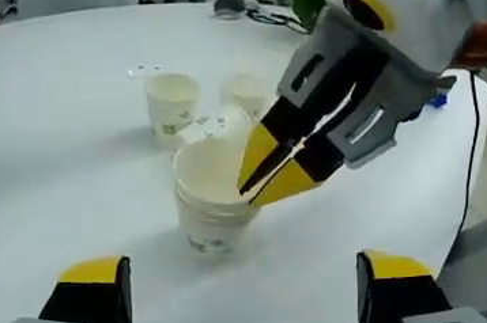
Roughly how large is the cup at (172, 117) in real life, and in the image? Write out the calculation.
Real size: about 9.8 cm
Opposite edges: (172, 73), (172, 145)
Apparent size = 145 - 73 = 72 px
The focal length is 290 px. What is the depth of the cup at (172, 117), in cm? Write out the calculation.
Depth = focal length * real size / apparent size = 290 * 9.8 / 72 = 39.5 cm
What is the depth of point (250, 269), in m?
0.265
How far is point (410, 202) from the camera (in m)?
0.376
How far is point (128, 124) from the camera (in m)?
0.417
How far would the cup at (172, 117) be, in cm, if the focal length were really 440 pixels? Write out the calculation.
Depth = focal length * real size / apparent size = 440 * 9.8 / 72 = 59.9 cm
